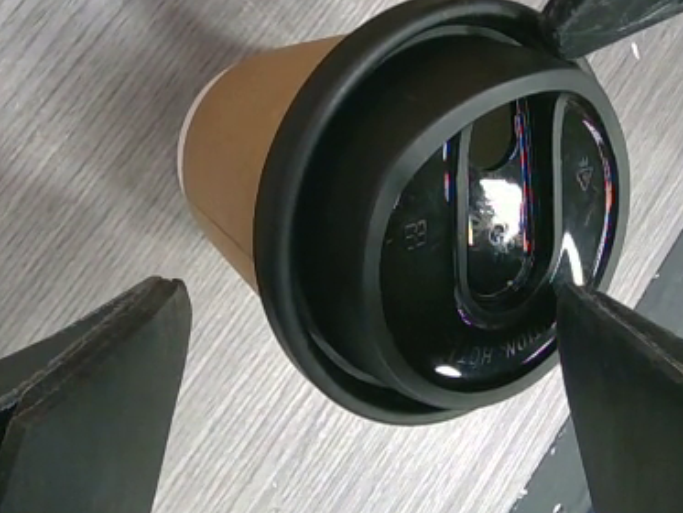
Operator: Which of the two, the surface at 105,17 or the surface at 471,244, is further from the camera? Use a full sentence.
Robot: In terms of distance to the camera, between the surface at 105,17 and the surface at 471,244 the larger belongs to the surface at 105,17.
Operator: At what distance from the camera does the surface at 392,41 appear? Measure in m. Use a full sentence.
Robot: From the lens, the surface at 392,41 is about 0.123 meters away.
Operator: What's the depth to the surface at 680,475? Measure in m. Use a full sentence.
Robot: The distance from the camera to the surface at 680,475 comes out to 0.088 meters.
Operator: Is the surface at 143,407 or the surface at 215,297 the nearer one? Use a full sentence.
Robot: Of the surface at 143,407 and the surface at 215,297, nearest the camera position is the surface at 143,407.
